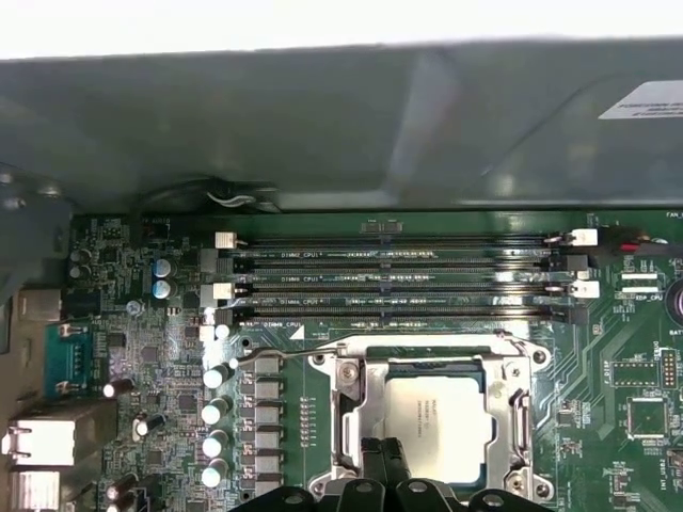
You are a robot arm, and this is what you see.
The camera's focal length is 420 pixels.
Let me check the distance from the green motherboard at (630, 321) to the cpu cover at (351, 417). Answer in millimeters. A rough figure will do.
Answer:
Around 126 mm.
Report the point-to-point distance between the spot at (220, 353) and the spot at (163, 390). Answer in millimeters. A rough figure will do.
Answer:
Around 30 mm.
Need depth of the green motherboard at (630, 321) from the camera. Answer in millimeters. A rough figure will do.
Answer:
Around 179 mm.
